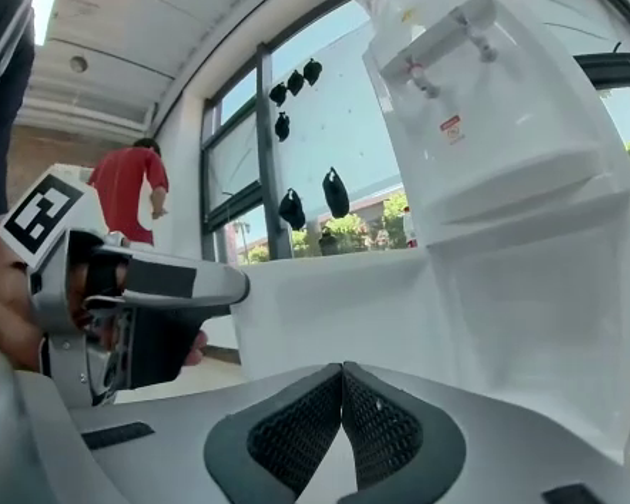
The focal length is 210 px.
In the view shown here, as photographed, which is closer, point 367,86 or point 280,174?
point 367,86

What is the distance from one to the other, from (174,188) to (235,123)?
0.79m

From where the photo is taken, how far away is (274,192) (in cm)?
136.7

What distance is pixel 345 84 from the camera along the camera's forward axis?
112.9 cm

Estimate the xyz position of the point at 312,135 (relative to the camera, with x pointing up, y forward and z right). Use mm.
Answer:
(720, 1258, -25)

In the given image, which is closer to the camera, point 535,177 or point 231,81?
point 535,177

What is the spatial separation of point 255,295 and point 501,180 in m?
0.27

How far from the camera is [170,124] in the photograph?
2.07 metres

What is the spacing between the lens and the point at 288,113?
4.542 feet

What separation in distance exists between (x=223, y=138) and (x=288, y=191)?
1106mm

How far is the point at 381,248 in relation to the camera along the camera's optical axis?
100.1 cm

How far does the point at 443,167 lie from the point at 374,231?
2.459ft

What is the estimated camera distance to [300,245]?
1299 millimetres

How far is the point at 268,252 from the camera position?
1454 millimetres

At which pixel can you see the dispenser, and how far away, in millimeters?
[516,184], 168 millimeters

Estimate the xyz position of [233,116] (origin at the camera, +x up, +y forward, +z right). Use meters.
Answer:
(1.206, 1.726, -0.750)

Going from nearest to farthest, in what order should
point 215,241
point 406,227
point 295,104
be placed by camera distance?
point 406,227 < point 295,104 < point 215,241

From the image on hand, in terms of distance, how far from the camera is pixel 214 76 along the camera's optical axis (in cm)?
184.7
